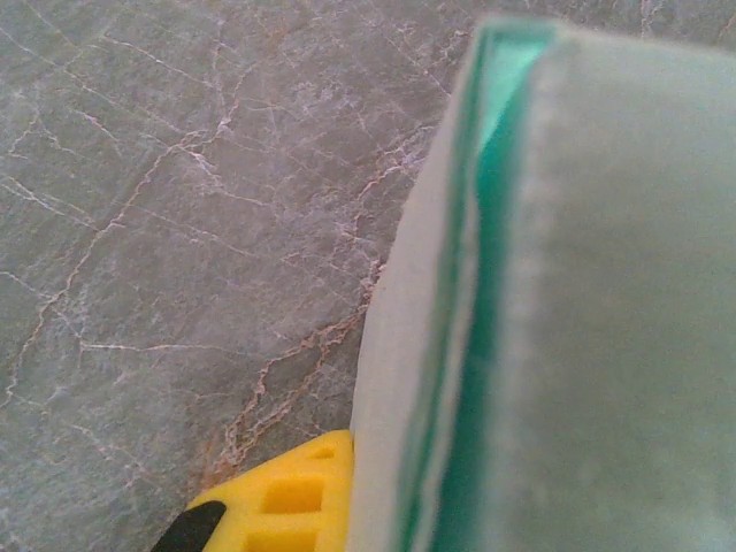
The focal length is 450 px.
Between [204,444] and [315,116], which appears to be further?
[315,116]

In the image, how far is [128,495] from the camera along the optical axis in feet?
0.32

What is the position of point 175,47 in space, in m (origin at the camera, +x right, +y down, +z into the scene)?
(-0.053, -0.065, 0.127)

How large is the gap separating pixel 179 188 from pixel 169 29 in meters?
0.05

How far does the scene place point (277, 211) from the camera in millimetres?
123

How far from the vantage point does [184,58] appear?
12.7cm

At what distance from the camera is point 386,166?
0.443 feet

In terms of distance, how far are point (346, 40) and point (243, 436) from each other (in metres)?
0.12

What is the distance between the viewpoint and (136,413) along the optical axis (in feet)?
0.34

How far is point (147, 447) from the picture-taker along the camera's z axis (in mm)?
102

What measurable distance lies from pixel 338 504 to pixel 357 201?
0.280 ft

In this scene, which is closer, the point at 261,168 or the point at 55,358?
the point at 55,358

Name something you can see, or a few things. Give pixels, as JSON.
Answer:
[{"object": "box", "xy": [598, 322]}]

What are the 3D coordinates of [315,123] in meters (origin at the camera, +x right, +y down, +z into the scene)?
(-0.014, -0.045, 0.133)

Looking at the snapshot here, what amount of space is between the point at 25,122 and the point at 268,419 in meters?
0.10

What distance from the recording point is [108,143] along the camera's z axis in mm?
116

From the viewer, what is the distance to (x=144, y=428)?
10.3 centimetres
